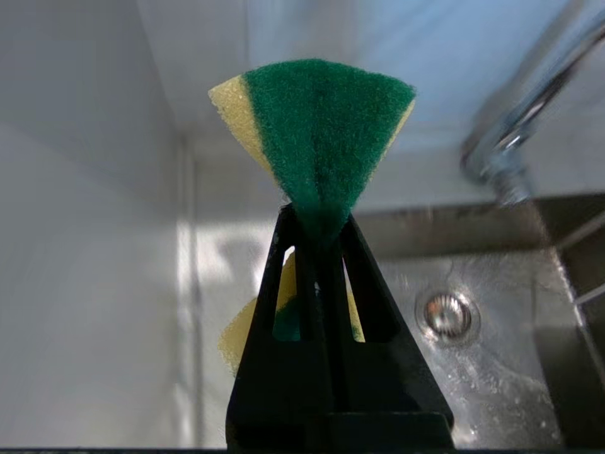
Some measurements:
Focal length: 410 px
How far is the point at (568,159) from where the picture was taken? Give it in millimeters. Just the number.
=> 641
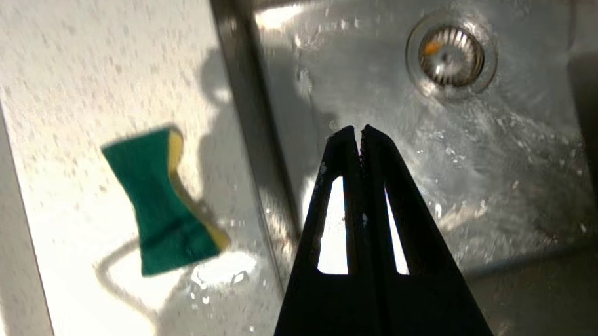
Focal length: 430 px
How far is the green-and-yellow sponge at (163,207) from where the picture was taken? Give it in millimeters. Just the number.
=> 287
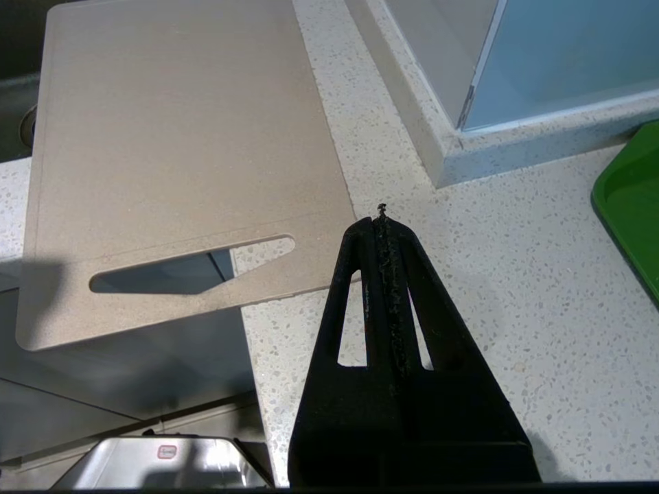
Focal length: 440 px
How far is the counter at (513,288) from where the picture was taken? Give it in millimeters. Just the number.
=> 301
